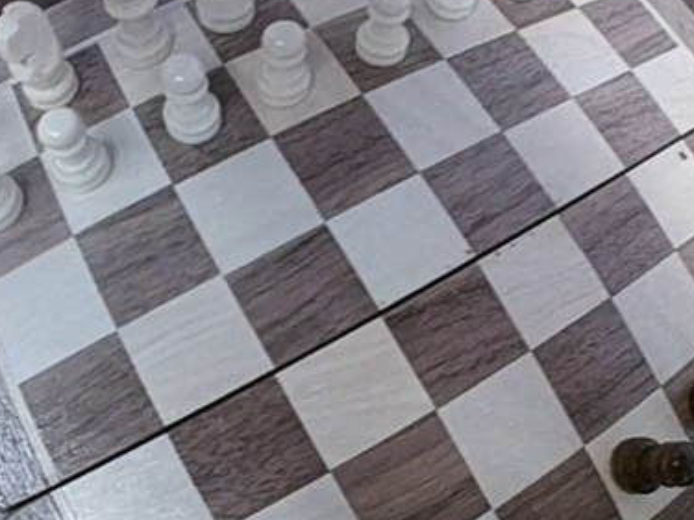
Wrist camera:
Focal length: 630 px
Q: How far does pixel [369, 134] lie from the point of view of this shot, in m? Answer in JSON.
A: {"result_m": 0.177}
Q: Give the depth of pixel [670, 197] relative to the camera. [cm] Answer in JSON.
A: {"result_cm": 18.3}
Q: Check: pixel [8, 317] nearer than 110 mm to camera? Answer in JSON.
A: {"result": false}
